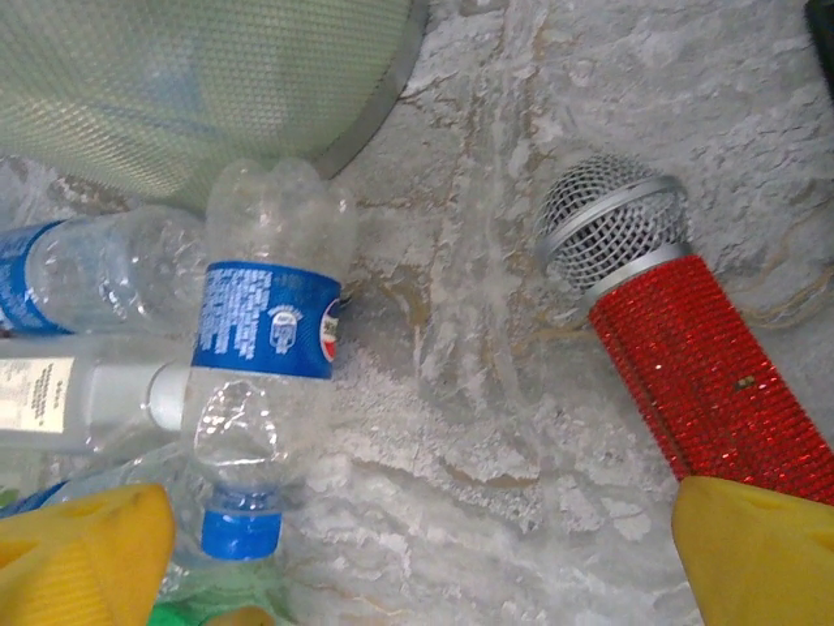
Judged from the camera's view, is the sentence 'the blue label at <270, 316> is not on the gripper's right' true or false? true
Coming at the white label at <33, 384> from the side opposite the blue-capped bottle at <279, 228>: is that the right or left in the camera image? left
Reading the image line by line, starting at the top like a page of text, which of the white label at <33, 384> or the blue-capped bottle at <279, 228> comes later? the white label
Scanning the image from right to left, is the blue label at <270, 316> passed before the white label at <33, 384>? yes
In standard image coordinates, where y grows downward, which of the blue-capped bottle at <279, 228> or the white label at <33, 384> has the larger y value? the white label
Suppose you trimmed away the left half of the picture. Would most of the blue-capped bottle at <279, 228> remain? no
